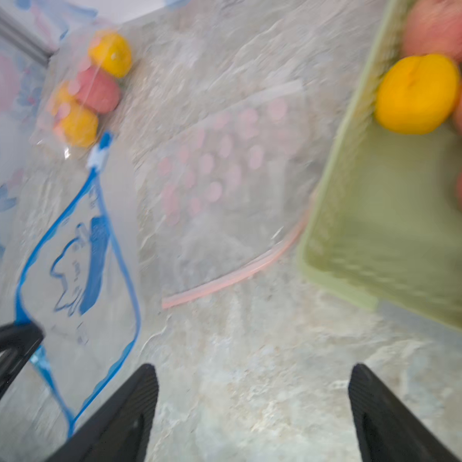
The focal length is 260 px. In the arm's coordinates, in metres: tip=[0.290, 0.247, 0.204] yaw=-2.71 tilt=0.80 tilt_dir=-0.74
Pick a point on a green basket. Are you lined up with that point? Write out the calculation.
Green basket: at (391, 247)
Spot straight below the gripper: (326, 331)
Error right in the picture ≈ 0.070 m
Error up in the picture ≈ 0.078 m
Picture right, in the arm's axes = (cos(yaw), sin(yaw)) = (cos(-2.71), sin(-2.71)) = (-0.908, -0.418)
Picture up, in the arm's axes = (-sin(yaw), cos(yaw)) = (0.418, -0.908)
Move = error right * picture right + error up * picture up = 0.070 * (-0.908, -0.418) + 0.078 * (0.418, -0.908) = (-0.031, -0.100) m
Target = tip + move = (0.290, 0.247) + (-0.031, -0.100) = (0.259, 0.147) m
Distance to move = sqrt((-0.031)^2 + (-0.100)^2) = 0.105 m
Lined up (within 0.02 m)? 0.105 >= 0.02, so no
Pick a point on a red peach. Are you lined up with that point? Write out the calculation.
Red peach: at (445, 24)
Spot straight below the gripper: (326, 331)
Error right in the picture ≈ 0.127 m
Error up in the picture ≈ 0.255 m
Picture right, in the arm's axes = (cos(yaw), sin(yaw)) = (cos(-2.71), sin(-2.71)) = (-0.908, -0.418)
Picture up, in the arm's axes = (-sin(yaw), cos(yaw)) = (0.418, -0.908)
Move = error right * picture right + error up * picture up = 0.127 * (-0.908, -0.418) + 0.255 * (0.418, -0.908) = (-0.009, -0.285) m
Target = tip + move = (0.290, 0.247) + (-0.009, -0.285) = (0.281, -0.038) m
Distance to move = sqrt((-0.009)^2 + (-0.285)^2) = 0.285 m
Lined up (within 0.02 m)? 0.285 >= 0.02, so no
